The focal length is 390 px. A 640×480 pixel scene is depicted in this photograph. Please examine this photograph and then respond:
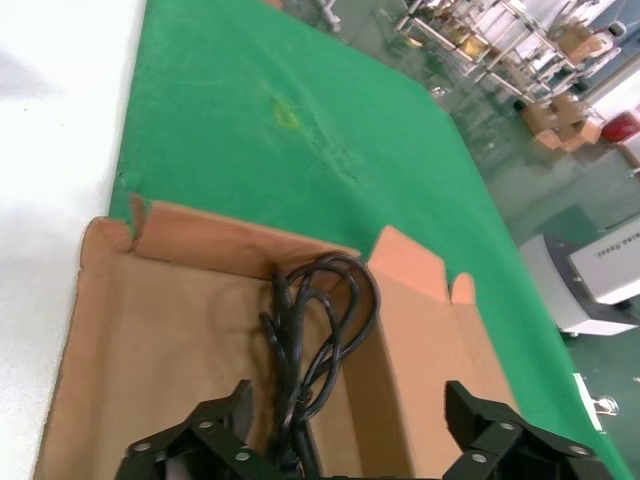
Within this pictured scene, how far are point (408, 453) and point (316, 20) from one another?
11.167 feet

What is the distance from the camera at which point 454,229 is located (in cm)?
56.7

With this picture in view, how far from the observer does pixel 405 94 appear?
74.7 centimetres

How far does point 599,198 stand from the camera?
4300mm

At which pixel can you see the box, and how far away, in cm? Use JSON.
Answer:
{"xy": [181, 299], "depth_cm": 28.3}

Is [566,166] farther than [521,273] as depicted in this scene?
Yes

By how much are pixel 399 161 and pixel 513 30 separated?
4.553 m

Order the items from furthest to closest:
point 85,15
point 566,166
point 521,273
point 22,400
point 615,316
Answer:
point 566,166 → point 615,316 → point 521,273 → point 85,15 → point 22,400

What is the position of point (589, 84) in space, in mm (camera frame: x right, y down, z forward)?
(3680, -2174, 5331)

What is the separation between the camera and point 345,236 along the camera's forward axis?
421 millimetres

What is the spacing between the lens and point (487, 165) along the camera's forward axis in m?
3.200

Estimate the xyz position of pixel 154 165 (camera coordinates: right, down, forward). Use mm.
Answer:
(-147, -67, 341)

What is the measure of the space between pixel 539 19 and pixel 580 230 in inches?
95.84

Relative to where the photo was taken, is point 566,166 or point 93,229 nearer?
point 93,229

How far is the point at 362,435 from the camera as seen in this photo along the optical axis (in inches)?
11.67

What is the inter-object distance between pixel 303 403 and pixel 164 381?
89mm

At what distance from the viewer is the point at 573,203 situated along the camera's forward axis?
374.3 centimetres

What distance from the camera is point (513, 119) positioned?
14.093ft
